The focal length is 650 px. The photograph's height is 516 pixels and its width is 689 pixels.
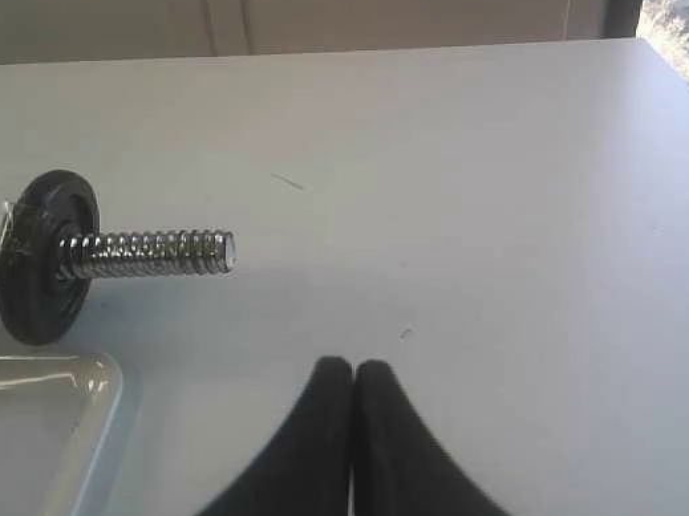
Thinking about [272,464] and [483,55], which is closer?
[272,464]

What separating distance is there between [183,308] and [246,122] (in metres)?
0.20

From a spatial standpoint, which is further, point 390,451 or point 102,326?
point 102,326

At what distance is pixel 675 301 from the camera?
29.5 centimetres

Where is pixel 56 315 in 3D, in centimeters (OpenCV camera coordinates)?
(-12.0, 2.4, 27.8)

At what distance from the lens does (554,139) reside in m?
0.42

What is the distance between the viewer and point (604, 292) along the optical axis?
0.30 m

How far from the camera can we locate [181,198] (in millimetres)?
399

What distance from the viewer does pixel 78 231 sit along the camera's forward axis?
0.29 meters

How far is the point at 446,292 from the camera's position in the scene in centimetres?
31.2

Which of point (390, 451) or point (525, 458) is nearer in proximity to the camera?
point (390, 451)

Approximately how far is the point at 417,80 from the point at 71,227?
1.036ft

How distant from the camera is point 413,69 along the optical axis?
52.9cm

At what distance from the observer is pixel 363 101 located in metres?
0.49

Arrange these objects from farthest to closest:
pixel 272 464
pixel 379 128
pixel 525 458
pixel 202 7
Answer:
pixel 202 7 → pixel 379 128 → pixel 525 458 → pixel 272 464

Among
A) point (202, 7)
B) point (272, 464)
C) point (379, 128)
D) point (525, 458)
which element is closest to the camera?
point (272, 464)

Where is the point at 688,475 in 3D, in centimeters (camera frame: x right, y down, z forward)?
(11.8, 7.4, 22.8)

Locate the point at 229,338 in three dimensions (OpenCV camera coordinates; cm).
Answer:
(-5.2, 3.6, 29.8)

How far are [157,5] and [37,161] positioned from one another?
0.27 m

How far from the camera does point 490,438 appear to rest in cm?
24.5

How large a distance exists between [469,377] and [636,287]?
0.10m

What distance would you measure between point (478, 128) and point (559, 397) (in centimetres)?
23.0

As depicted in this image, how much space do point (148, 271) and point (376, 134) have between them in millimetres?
220
